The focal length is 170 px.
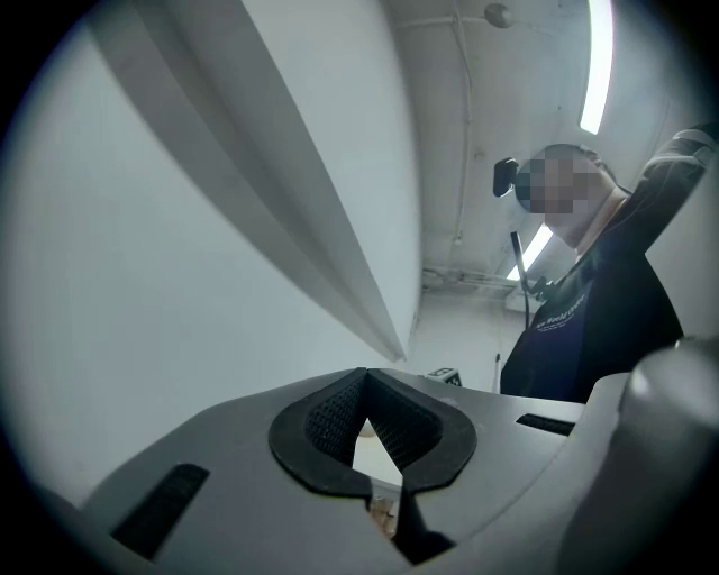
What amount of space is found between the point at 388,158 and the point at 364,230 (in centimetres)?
43.5

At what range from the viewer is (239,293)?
34.7cm

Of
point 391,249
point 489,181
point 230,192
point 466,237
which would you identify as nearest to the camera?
point 230,192

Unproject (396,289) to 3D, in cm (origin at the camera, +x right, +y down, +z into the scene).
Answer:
(21.9, 3.2, 114.9)

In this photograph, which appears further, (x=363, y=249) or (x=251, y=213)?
(x=363, y=249)

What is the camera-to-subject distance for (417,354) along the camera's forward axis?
3.403 m

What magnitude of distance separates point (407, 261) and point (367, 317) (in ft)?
2.039

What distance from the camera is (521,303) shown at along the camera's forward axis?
2.781 m

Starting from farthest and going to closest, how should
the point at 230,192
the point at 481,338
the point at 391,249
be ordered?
the point at 481,338 > the point at 391,249 > the point at 230,192

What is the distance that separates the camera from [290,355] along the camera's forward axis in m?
0.527

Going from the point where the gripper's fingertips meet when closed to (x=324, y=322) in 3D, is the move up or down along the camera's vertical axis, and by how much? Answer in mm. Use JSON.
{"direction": "down", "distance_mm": 110}

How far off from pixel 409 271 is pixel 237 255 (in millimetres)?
1539

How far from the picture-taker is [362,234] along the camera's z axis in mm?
540

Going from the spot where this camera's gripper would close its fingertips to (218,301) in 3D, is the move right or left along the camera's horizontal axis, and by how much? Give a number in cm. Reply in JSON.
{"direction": "left", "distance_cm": 32.1}

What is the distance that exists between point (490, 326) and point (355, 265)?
13.160 feet

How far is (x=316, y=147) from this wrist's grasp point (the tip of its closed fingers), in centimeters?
38.8

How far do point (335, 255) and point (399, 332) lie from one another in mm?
1187

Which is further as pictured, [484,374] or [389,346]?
[484,374]

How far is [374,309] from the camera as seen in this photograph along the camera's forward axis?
1.029 metres

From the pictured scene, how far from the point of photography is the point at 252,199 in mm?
339

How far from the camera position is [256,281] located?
0.388 metres

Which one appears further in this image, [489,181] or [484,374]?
[484,374]

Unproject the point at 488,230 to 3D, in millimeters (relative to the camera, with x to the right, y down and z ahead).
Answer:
(1963, -854, 2272)

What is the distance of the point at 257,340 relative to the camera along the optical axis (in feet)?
1.320

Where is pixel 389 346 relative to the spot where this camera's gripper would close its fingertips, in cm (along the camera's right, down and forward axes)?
(32.6, 77.1, 205.2)

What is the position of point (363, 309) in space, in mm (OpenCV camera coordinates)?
(-4, 160, 1080)

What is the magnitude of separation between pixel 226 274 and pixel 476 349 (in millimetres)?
4153
